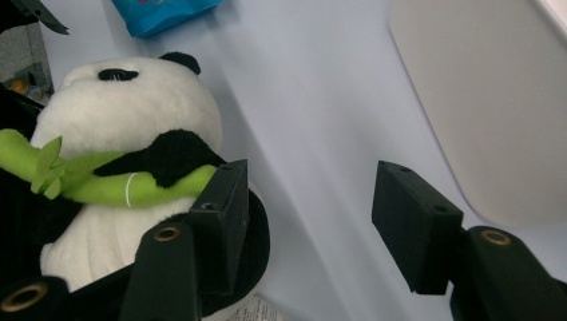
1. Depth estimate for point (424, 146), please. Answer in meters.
Around 0.258 m.
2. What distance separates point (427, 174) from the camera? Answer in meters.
Around 0.249 m.
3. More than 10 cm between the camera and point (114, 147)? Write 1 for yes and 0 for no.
1
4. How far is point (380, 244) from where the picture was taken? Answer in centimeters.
Around 23.3 cm.
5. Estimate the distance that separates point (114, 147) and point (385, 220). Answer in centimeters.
Around 16.2 cm.
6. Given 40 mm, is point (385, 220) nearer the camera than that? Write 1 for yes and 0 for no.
0
